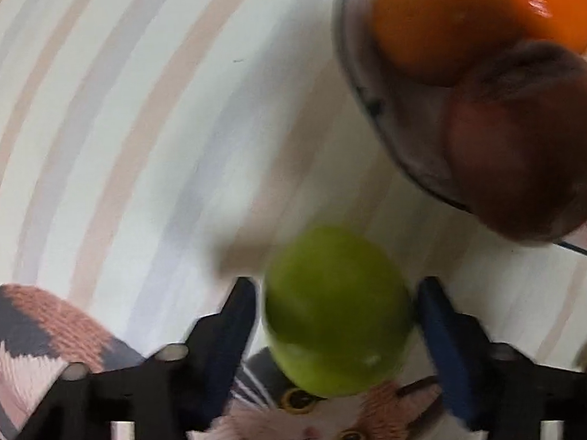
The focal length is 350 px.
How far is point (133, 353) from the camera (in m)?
0.132
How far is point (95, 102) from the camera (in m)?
0.130
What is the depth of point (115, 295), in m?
0.132
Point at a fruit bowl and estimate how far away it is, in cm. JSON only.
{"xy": [404, 108], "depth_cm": 13.6}
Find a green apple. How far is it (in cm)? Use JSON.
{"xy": [339, 321], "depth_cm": 10.0}
